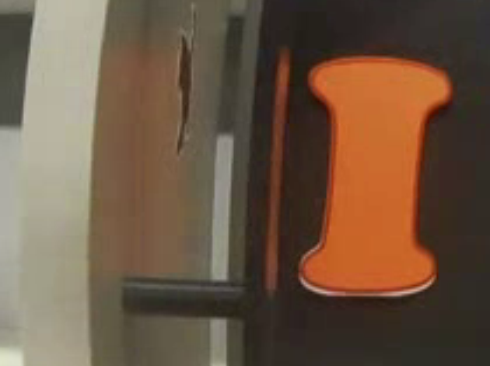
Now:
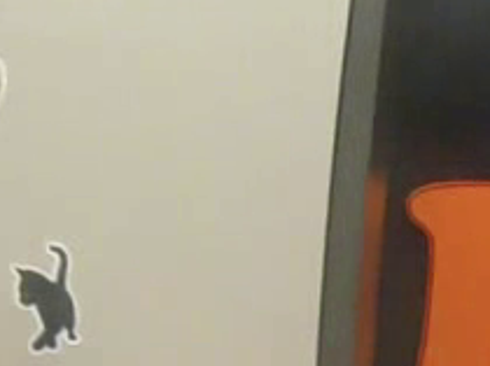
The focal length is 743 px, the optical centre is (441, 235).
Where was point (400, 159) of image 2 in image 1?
[301, 37]
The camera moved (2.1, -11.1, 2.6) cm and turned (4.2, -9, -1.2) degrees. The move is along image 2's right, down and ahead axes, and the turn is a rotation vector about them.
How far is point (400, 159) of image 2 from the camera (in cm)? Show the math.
Same point in image 1: (301, 37)
Lens distortion: too large to triangulate
Estimated depth ≈ 90.8 cm
